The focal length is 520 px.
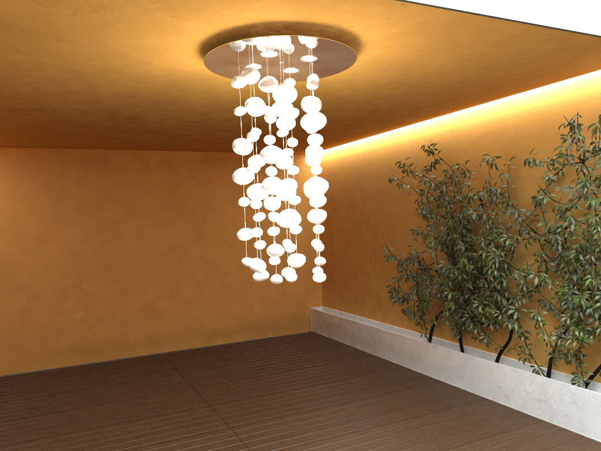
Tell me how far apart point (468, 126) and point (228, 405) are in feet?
12.9

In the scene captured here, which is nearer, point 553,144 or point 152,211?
point 553,144

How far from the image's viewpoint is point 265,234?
8.47m

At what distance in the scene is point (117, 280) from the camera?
7.47 m

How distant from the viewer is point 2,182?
6.86m

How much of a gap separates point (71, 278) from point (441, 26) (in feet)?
19.9

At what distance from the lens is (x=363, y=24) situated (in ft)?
9.88

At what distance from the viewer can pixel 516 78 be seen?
171 inches

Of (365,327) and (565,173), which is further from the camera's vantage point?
(365,327)

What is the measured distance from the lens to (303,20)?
9.56ft

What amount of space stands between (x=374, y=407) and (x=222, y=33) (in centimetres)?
378

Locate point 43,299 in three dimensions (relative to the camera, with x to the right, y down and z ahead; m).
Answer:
(-3.49, 1.01, 7.05)

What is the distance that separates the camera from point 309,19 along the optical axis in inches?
114

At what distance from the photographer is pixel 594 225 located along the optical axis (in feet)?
13.3

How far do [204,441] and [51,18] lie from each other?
3.47 metres

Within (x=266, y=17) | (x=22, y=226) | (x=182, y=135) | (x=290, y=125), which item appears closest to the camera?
(x=266, y=17)

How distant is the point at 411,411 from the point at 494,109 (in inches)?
124

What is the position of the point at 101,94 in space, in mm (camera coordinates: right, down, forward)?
(-1668, -1093, 4358)

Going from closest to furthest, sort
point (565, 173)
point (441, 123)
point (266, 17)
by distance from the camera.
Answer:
point (266, 17) → point (565, 173) → point (441, 123)

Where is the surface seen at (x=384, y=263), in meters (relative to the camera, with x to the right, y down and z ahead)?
(1.17, 0.53, 7.21)

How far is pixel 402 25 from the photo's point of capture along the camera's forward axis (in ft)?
9.99

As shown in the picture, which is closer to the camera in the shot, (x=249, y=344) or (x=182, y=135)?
(x=182, y=135)

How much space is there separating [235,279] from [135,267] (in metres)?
1.55
